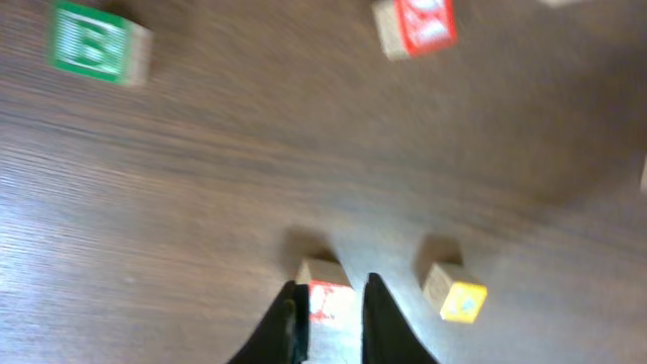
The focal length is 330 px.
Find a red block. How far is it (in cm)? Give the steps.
Location: (417, 24)
Endpoints: (377, 32), (454, 20)
Span in pixels = √((454 − 377)² + (32 − 20)²) = 78 px
Actual span ≈ 4.4 cm
Depth = focal length × actual span / span in pixels = 330 × 4.4 / 78 = 18.6 cm
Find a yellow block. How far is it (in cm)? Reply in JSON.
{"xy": [457, 299], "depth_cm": 23.9}
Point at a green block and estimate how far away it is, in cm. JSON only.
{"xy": [96, 40], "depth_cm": 15.0}
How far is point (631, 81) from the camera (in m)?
0.247
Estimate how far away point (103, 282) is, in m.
0.216
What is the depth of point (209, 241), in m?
0.221
